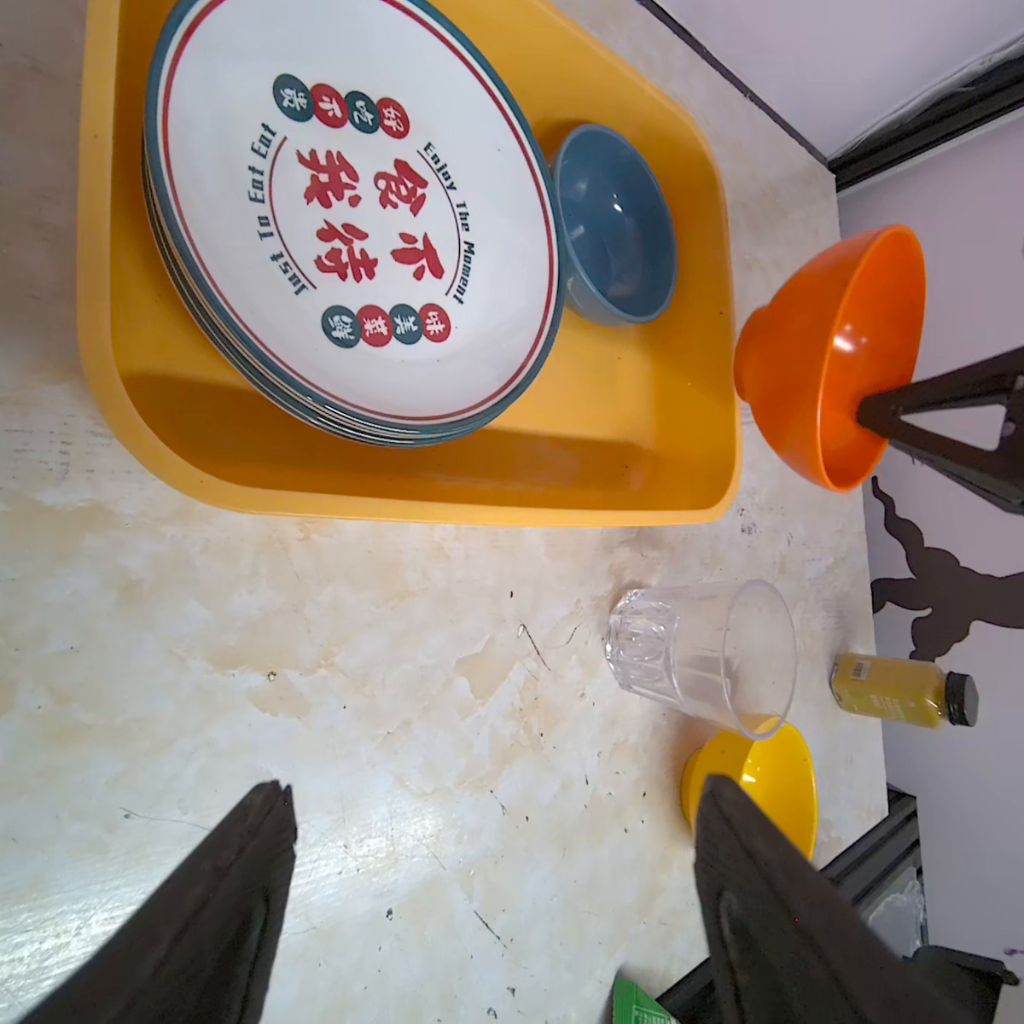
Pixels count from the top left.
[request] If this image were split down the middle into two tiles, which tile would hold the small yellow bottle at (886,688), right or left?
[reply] Right
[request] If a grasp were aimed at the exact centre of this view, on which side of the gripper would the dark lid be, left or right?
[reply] Right
